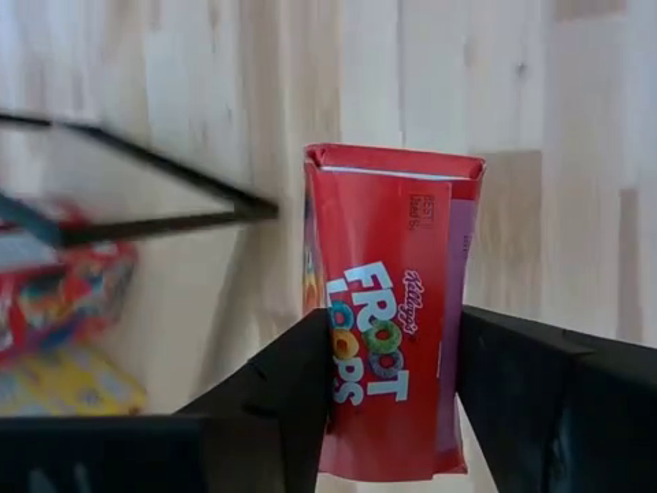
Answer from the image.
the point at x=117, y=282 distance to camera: 35cm.
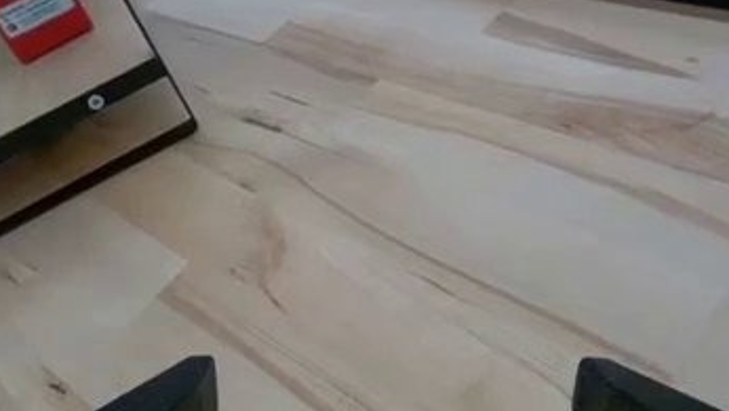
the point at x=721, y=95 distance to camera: 29cm.
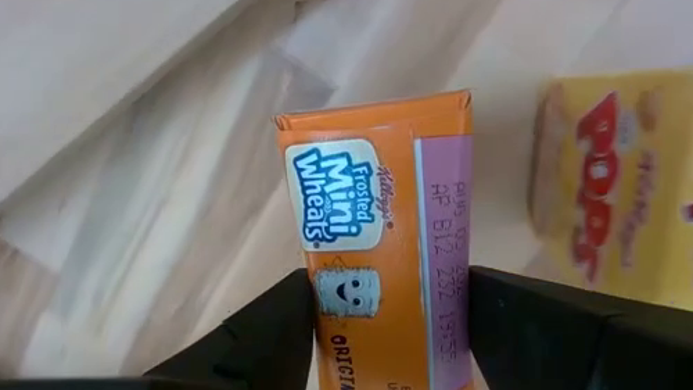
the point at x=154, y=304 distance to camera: 27cm.
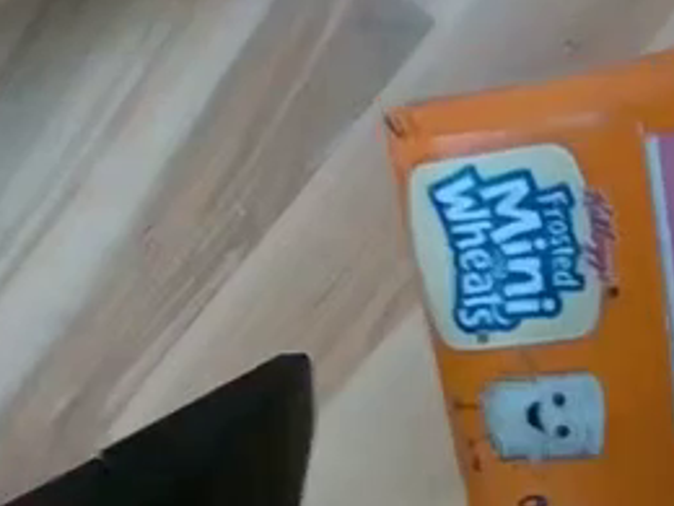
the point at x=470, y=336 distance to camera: 10cm.
